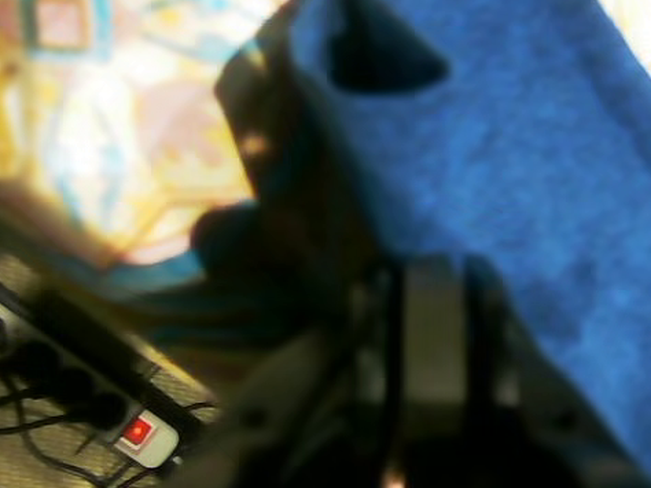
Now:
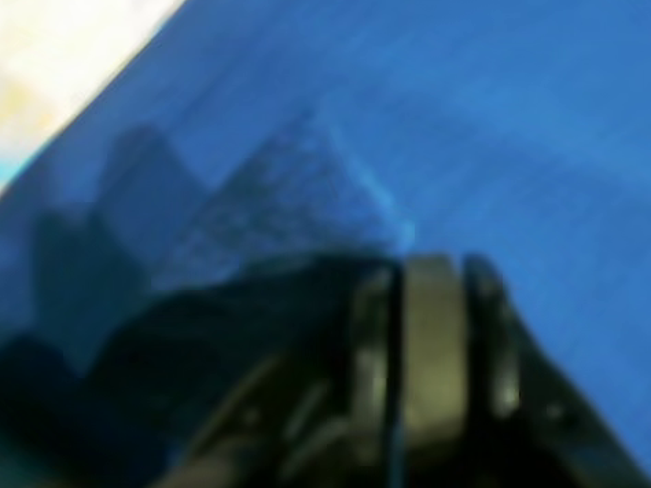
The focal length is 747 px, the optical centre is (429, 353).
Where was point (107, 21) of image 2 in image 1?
out of view
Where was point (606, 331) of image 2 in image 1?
out of view
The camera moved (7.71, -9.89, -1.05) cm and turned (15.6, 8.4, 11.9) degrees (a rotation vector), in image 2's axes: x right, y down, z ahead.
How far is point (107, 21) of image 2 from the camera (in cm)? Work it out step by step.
Match in image 1: out of view, so can't triangulate
Depth ~ 22.4 cm
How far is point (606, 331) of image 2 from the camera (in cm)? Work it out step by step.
Match in image 1: out of view, so can't triangulate
Depth ~ 32.9 cm
